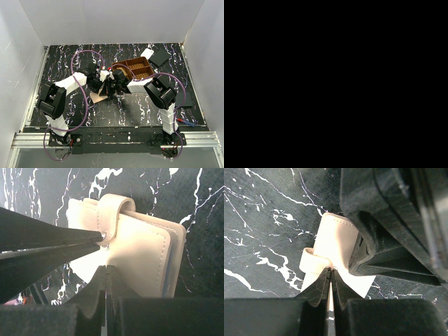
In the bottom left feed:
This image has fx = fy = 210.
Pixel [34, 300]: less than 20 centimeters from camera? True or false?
False.
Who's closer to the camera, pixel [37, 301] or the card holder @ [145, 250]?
The card holder @ [145, 250].
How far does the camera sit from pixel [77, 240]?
Around 12.1 centimeters.
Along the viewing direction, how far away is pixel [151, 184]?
Around 12.8 centimeters.
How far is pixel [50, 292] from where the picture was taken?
Around 32.1 centimeters.
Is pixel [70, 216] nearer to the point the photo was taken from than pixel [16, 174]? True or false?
True.
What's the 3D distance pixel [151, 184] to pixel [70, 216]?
Around 7.5 centimeters.
